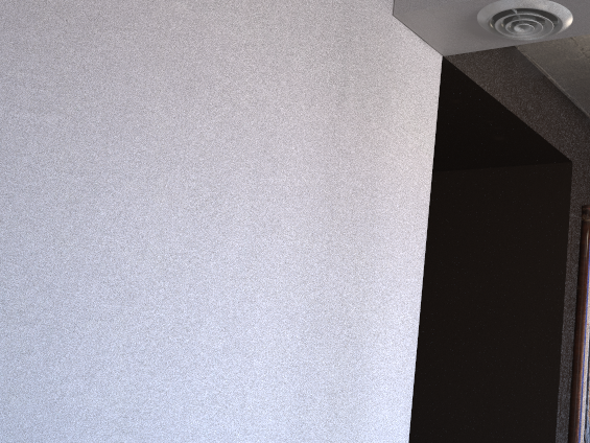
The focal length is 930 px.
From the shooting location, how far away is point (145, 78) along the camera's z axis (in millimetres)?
2385

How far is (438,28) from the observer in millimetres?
3455

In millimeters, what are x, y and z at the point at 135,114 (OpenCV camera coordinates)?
(-399, -267, 2350)

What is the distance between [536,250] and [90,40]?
323cm

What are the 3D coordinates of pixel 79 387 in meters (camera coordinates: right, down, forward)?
(-0.50, 0.39, 2.17)

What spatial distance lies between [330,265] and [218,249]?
55 cm

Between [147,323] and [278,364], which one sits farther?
[278,364]

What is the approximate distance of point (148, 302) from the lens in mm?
2360

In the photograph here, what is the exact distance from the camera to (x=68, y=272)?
2.16 meters

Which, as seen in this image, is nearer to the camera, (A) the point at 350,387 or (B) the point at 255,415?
(B) the point at 255,415

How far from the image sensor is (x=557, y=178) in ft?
16.1

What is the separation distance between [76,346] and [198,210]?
538 mm

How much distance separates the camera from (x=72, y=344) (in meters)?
2.16

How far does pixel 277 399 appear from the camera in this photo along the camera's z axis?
2768 millimetres

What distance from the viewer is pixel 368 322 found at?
3.19 meters

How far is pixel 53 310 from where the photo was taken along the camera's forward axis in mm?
2122

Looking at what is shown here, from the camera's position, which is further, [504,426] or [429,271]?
[429,271]

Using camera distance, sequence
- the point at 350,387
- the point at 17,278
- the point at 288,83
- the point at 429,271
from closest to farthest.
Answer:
1. the point at 17,278
2. the point at 288,83
3. the point at 350,387
4. the point at 429,271

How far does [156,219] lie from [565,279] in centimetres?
295

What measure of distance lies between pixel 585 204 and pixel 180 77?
3.17 meters

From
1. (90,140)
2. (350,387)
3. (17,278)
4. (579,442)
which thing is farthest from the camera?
(579,442)

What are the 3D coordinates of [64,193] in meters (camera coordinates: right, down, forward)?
(-0.53, -0.06, 2.16)

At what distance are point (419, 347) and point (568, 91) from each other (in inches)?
63.0
